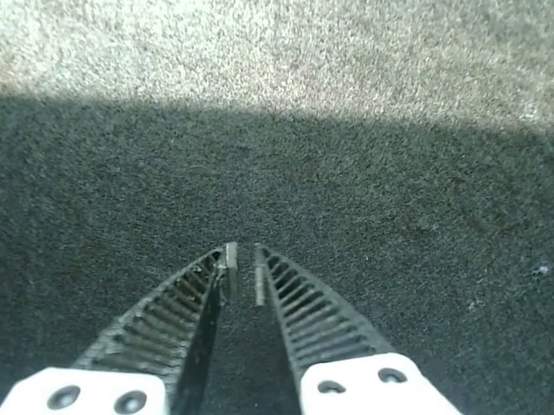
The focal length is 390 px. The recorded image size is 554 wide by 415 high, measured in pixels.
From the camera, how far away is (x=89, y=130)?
0.518ft

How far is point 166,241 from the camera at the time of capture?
0.505ft

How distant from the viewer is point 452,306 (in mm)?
153

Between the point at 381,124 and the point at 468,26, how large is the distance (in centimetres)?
5.5

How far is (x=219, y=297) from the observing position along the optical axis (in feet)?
0.390

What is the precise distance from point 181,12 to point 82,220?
93mm

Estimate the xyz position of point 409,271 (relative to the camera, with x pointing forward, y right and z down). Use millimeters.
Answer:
(154, 55, 27)

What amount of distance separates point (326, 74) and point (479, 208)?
8.1cm

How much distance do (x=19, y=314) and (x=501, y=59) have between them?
218 mm

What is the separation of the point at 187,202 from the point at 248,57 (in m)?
0.064

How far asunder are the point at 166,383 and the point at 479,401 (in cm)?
13.1

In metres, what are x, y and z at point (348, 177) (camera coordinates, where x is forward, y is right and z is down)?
(0.157, 0.032, -0.010)

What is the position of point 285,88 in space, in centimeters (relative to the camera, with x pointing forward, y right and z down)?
(15.9, 0.7, -4.6)

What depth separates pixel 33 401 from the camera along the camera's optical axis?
0.224 feet

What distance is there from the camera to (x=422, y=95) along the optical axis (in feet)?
0.524

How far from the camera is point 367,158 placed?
0.517 feet

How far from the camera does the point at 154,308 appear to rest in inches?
3.85

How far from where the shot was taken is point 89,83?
0.159 metres
